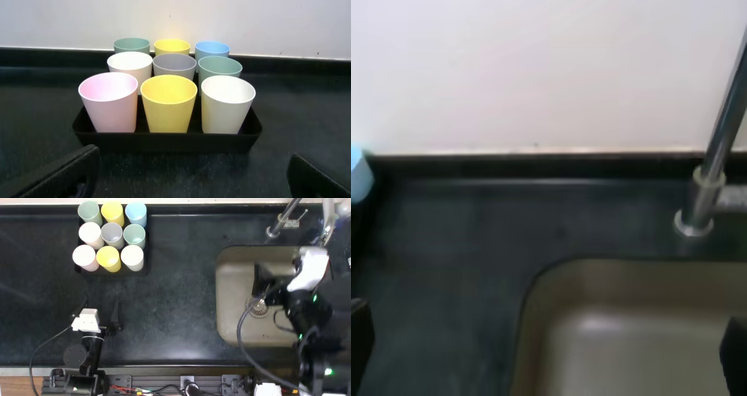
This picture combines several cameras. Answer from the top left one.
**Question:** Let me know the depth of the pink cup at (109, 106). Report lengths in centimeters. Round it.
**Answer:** 24 centimeters

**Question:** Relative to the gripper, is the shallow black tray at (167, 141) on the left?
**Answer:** Yes

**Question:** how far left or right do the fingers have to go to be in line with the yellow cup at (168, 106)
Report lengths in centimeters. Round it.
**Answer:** 3 centimeters to the left

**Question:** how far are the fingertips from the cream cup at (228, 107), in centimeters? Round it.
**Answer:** 17 centimeters

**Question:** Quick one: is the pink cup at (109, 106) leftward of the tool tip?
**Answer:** Yes

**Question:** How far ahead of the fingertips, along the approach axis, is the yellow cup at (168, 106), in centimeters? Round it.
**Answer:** 14 centimeters

